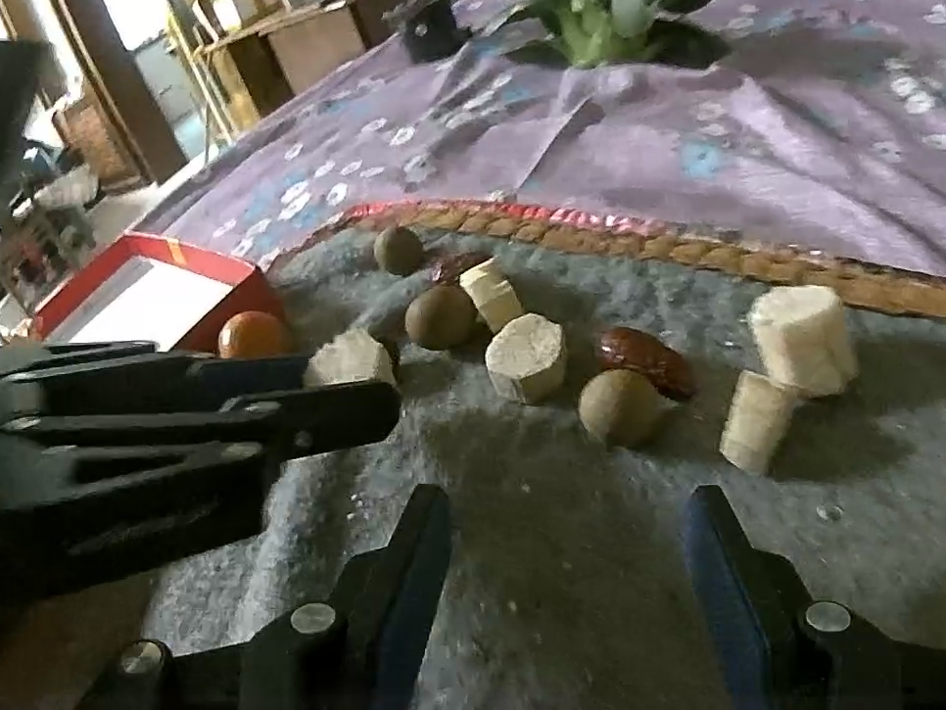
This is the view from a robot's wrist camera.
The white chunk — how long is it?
about 26 millimetres
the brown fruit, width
about 24 millimetres
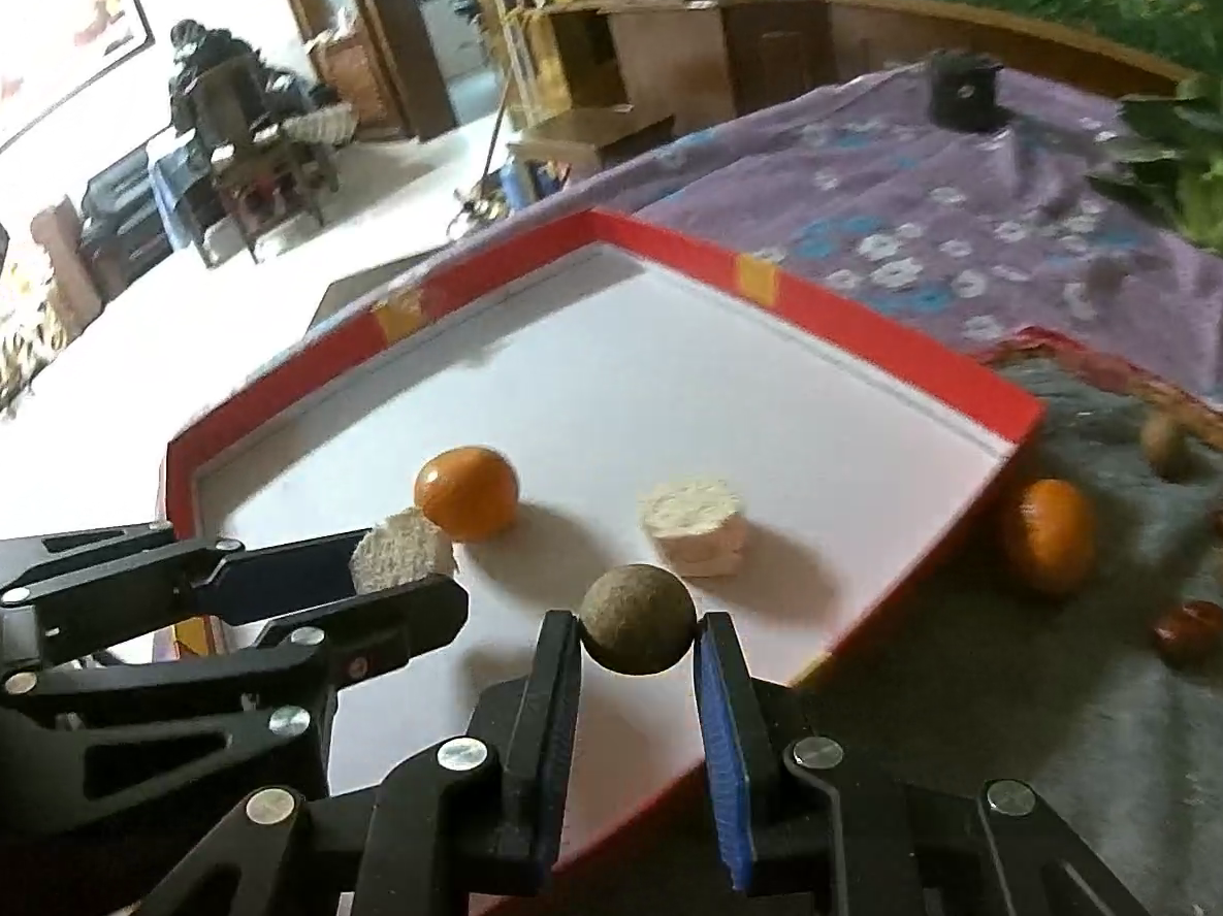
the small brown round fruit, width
about 22 millimetres
